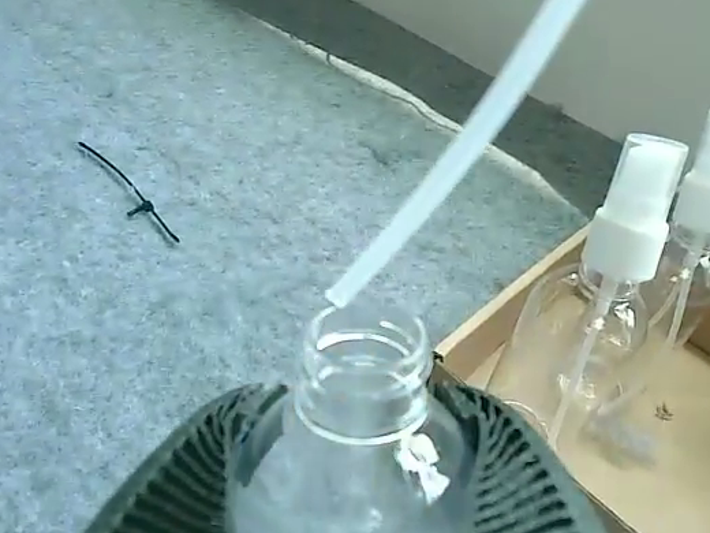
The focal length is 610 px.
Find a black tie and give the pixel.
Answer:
(145, 204)

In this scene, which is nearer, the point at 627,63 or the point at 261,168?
the point at 261,168

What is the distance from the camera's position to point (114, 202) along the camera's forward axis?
351mm

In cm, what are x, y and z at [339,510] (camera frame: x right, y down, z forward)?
(-0.3, 4.0, 10.2)

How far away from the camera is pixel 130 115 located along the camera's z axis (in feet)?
1.37

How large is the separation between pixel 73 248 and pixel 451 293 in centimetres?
19.7

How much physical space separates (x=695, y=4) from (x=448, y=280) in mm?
258

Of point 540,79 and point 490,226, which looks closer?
point 490,226

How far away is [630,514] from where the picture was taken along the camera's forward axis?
9.75 inches

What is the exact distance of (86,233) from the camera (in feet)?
1.09

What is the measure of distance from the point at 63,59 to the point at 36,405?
0.30 m

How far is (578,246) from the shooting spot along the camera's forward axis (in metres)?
0.31

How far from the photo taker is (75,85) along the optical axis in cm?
43.5

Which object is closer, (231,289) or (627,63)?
(231,289)

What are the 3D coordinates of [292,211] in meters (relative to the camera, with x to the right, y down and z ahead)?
(-0.037, -0.033, 0.365)

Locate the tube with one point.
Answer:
[478,137]

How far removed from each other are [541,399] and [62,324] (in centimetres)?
22.1

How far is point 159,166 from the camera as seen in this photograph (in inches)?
14.95

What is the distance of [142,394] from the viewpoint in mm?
264

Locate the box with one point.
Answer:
(478, 335)
